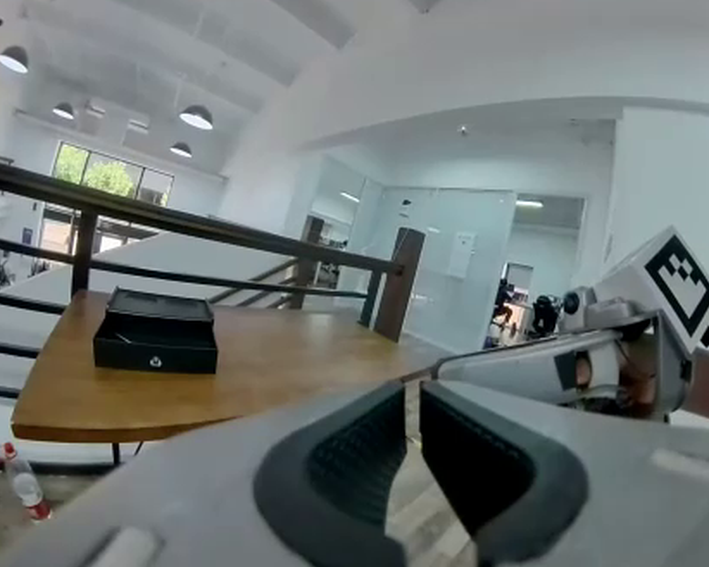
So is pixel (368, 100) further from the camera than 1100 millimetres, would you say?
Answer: Yes
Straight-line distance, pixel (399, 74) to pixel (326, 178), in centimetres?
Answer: 239.6 centimetres
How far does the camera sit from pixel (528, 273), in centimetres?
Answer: 465.4 centimetres
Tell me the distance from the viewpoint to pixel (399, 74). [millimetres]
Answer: 1821 millimetres
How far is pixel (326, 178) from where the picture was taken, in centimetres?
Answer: 407.6 centimetres
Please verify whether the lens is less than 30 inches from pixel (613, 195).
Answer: No
